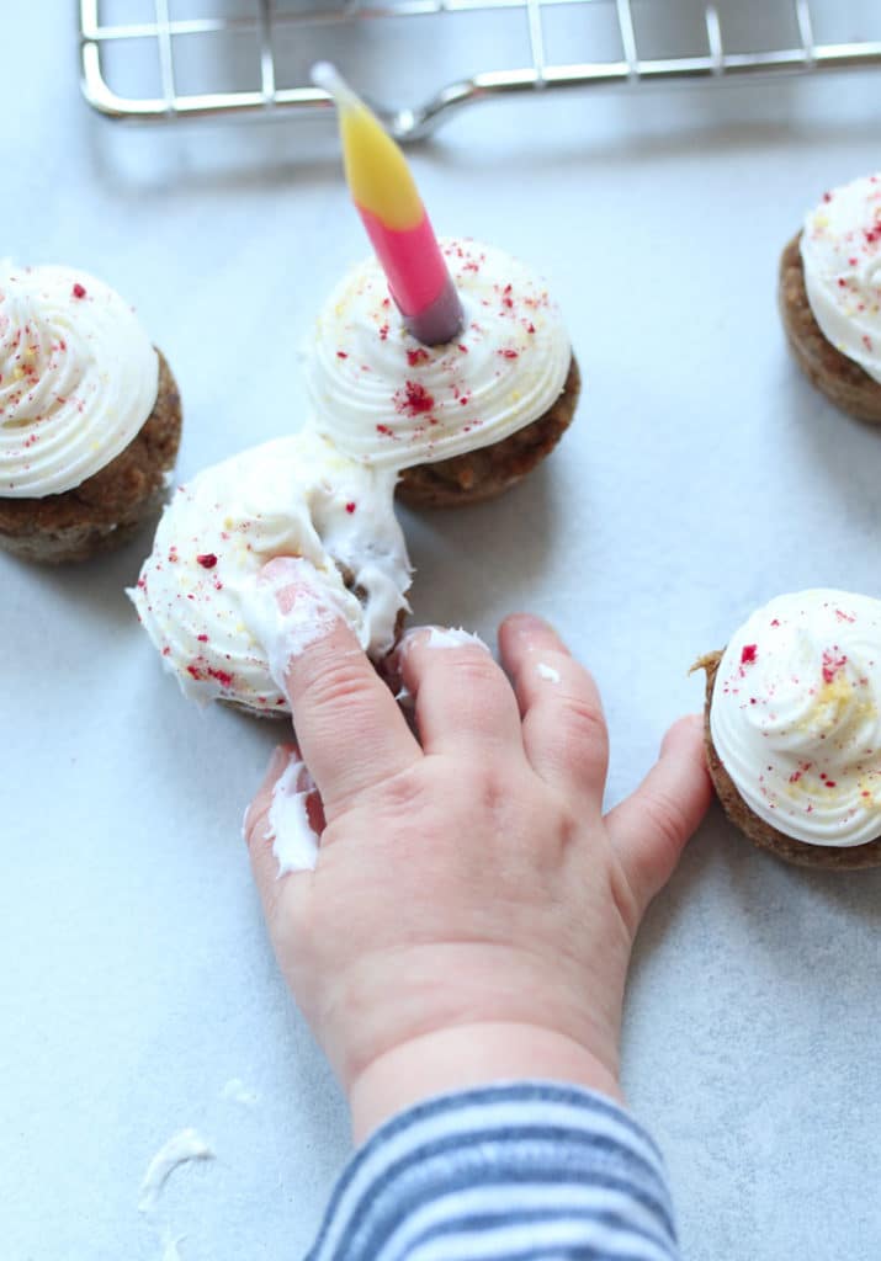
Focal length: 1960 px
To fit around the cupcake with candle seen at <435, 344>, the fingers should spread 4.1cm.
Width-wise, the birthday candle seen at <393, 218> comes in at 0.9cm.
